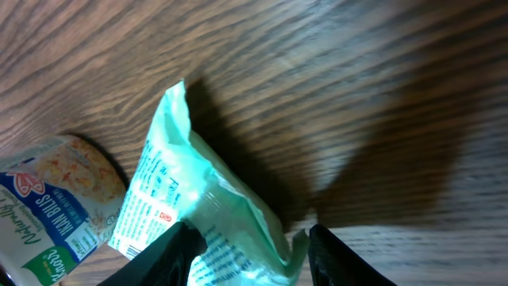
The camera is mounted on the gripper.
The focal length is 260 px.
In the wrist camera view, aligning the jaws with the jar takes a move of 8.7 cm to the left and 0.3 cm up.
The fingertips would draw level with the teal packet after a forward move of 0.8 cm.
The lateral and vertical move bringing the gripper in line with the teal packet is 2.4 cm to the left and 1.6 cm up.
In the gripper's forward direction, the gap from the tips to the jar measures 2.6 cm.
